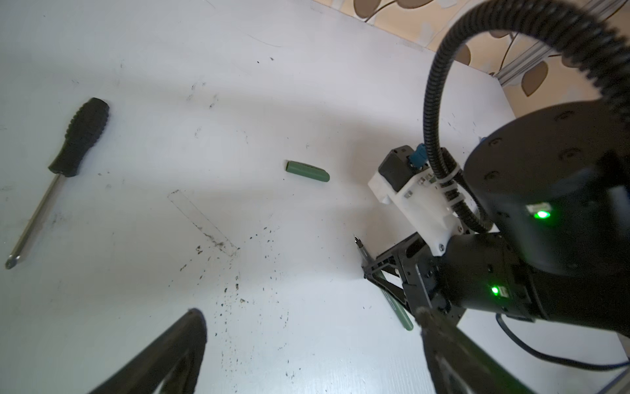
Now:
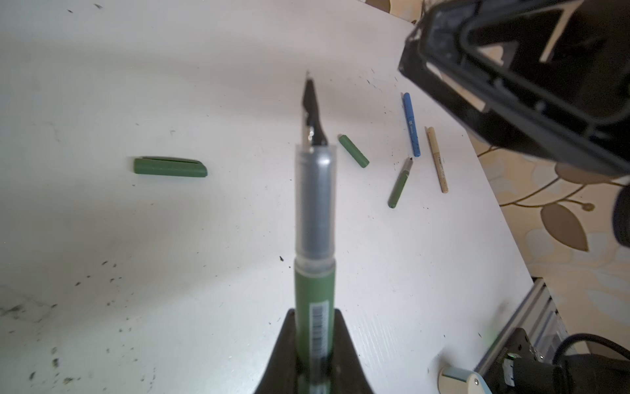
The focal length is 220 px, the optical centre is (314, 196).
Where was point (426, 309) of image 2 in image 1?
[500, 346]
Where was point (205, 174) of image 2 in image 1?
[327, 179]
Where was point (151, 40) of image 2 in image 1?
[298, 81]
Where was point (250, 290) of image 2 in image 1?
[351, 276]
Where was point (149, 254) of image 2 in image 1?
[289, 229]
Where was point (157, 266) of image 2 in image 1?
[294, 239]
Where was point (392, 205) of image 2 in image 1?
hidden
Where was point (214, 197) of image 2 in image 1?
[330, 198]
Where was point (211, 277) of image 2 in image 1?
[326, 257]
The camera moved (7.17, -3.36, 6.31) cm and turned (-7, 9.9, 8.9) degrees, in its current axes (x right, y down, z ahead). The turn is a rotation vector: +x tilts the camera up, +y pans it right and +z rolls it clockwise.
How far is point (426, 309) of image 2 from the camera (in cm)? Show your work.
Same point in image 1: (500, 346)
Lens distortion: small, but non-square pixels can throw off triangulation
Depth ≈ 32.3 cm
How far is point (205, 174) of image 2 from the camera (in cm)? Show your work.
Same point in image 1: (327, 179)
Lens distortion: small
Without the rotation = (327, 179) rotated by (7, -9.9, -8.9) degrees = (284, 153)
Disparity in x = 284 - 205 = 79 px
Pixels from centre = 284 - 314 = -30 px
Depth = (focal length × move right - pixels from centre × move ahead) / disparity = (220 × 7.17 - (-30) × 6.31) / 79 = (1577.4 - (-189.3)) / 79 = 1766.7 / 79 = 22.4 cm
